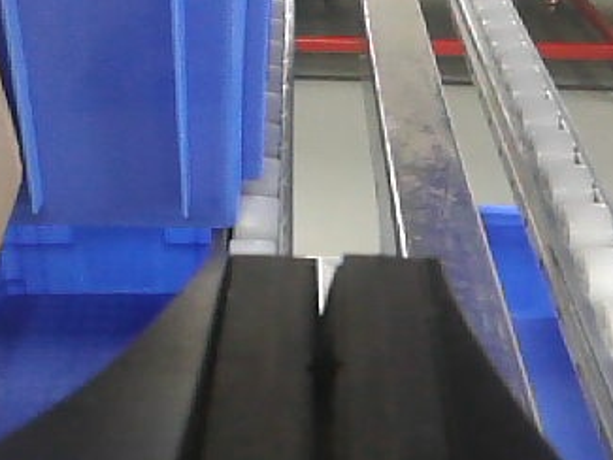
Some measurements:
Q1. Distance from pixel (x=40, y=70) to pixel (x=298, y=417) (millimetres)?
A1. 308

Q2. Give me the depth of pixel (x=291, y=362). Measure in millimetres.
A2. 100

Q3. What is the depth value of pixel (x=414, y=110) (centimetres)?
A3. 49.5

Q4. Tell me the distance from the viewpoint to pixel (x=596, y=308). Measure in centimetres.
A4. 41.1

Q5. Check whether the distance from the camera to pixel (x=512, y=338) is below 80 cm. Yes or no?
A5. yes

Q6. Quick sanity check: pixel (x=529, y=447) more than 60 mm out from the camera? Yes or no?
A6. yes

